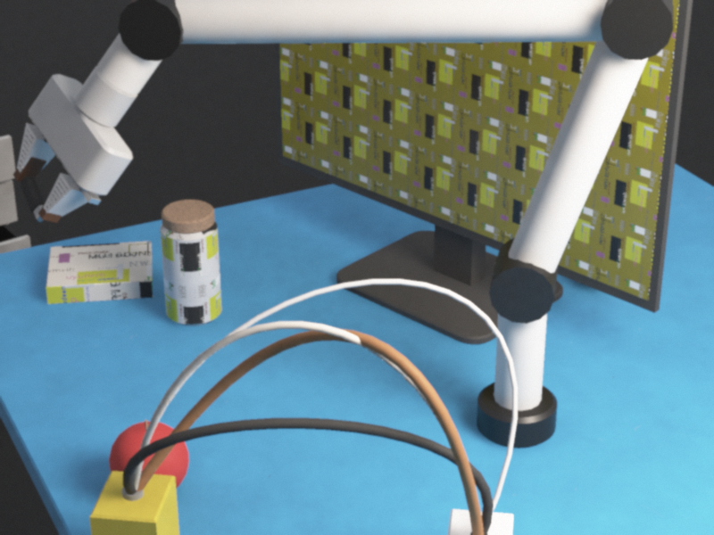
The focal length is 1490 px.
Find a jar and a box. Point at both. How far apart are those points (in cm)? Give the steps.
Jar: at (190, 262), depth ≈ 157.8 cm
Box: at (100, 272), depth ≈ 168.3 cm
Gap in the image plane ≈ 11.4 cm
Depth gap = 168.3 - 157.8 = 10.5 cm
Total distance = √(gap in the image plane² + depth gap²) = √(11.4² + 10.5²) = 15.5 cm
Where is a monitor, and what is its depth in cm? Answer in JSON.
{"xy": [480, 161], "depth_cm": 158.6}
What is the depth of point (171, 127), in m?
4.431
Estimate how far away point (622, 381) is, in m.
1.523
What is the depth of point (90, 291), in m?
1.663
